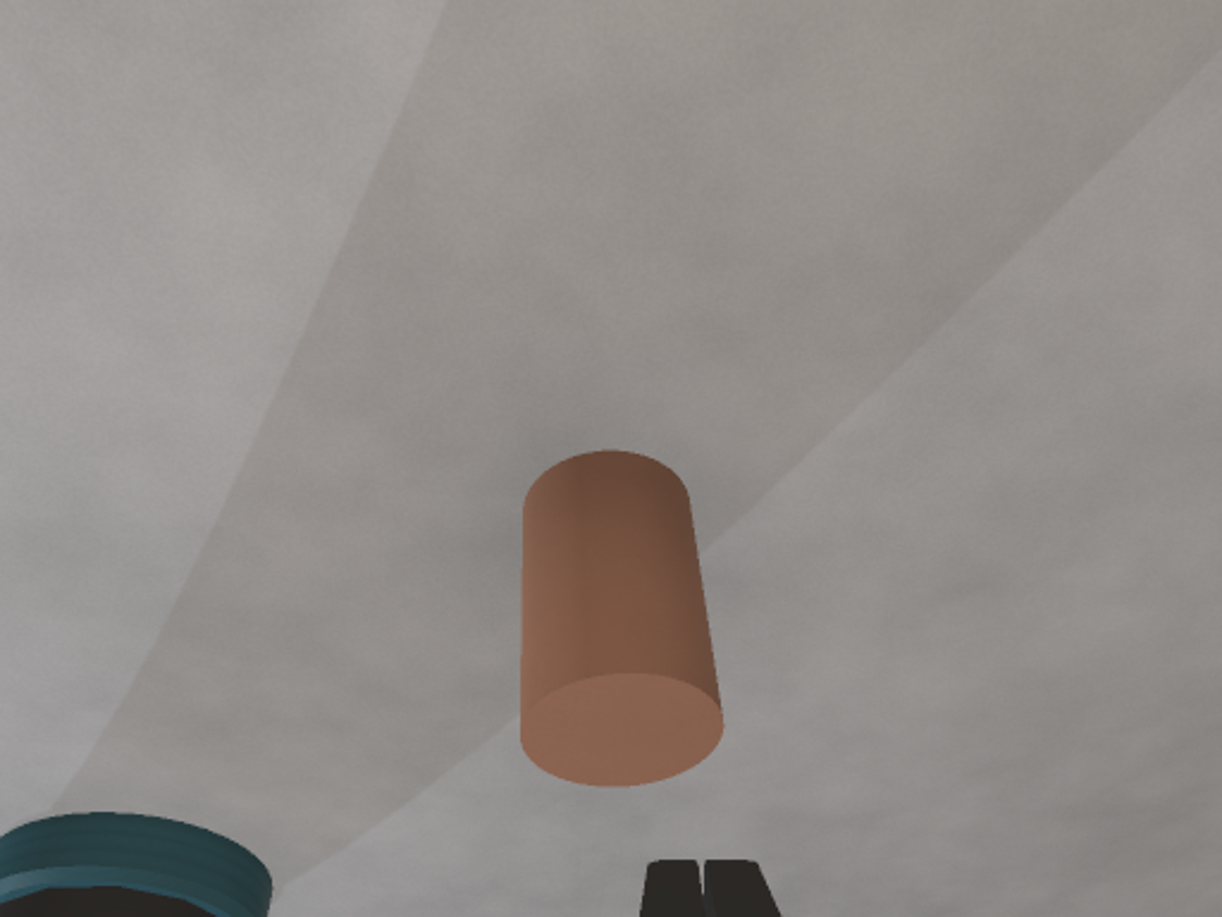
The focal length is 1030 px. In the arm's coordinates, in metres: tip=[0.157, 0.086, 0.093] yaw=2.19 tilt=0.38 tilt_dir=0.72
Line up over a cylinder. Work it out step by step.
Cylinder: at (614, 624)
Where the gripper would land: (626, 271)
Gap right in the image ≈ -0.005 m
Gap up in the image ≈ -0.045 m
Image right, in the arm's axes = (cos(yaw), sin(yaw)) = (cos(2.19), sin(2.19)) = (-0.580, 0.814)
Image up, in the arm's axes = (-sin(yaw), cos(yaw)) = (-0.814, -0.580)
Move = gap right × image right + gap up × image up = -0.005 × (-0.580, 0.814) + (-0.045) × (-0.814, -0.580) = (0.040, 0.022) m
Target = tip + move = (0.157, 0.086) + (0.040, 0.022) = (0.197, 0.108) m
Distance to move = √(0.040² + 0.022²) = 0.046 m
Lined up before the move (within 0.02 m)? 0.046 ≥ 0.02, so no
